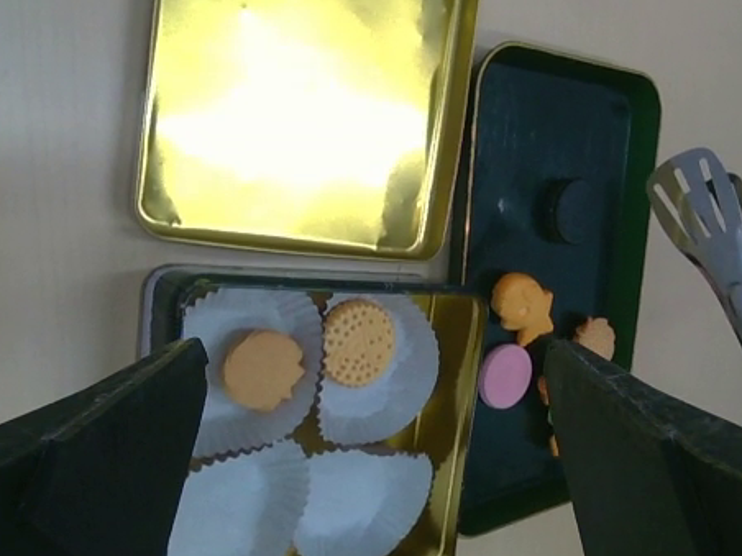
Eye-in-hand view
Query: On the screen, to get to the paper cup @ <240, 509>, which vertical direction does the tan cookie @ <360, 333> need to take?
Result: Down.
Query: Left or right: in which direction does the pink cookie @ <506, 371> need to move to be horizontally centred, with the camera kept still?
Result: Left.
Query: To get to the paper cup, must the pink cookie @ <506, 371> move right or left in the picture?
Result: Left.
Query: Horizontally in the photo, is the path from the paper cup to the tan cookie @ <360, 333> to the right or to the left?
Result: Right.
Query: On screen, relative to the pink cookie @ <506, 371>, is the paper cup up or down?
Result: Down.
